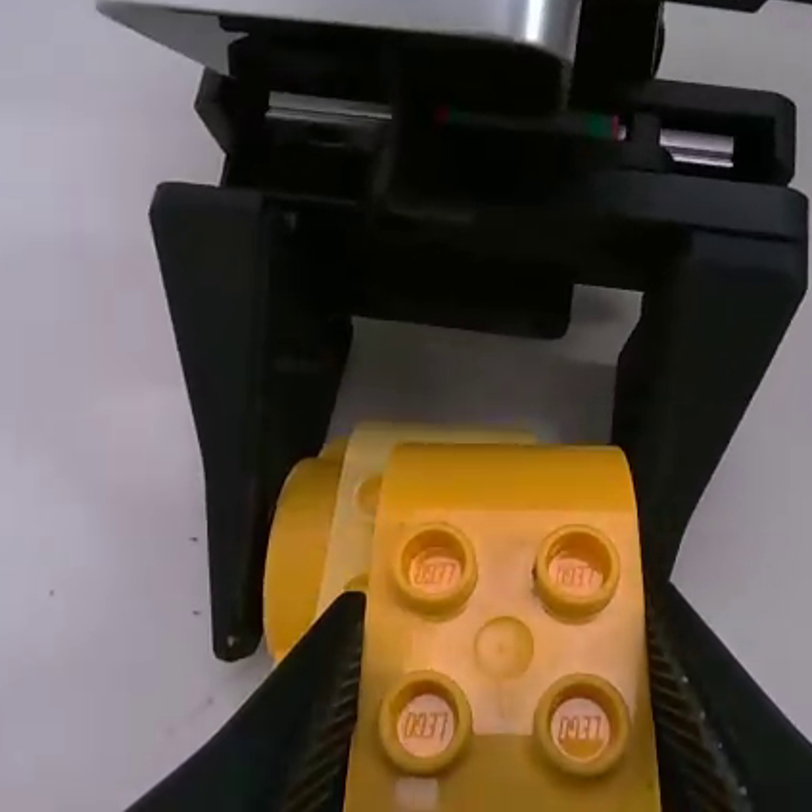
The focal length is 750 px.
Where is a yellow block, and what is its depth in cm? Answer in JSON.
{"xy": [503, 676], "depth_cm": 7.9}
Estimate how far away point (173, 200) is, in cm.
11.6
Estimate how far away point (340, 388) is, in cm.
17.7
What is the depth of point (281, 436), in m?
0.130
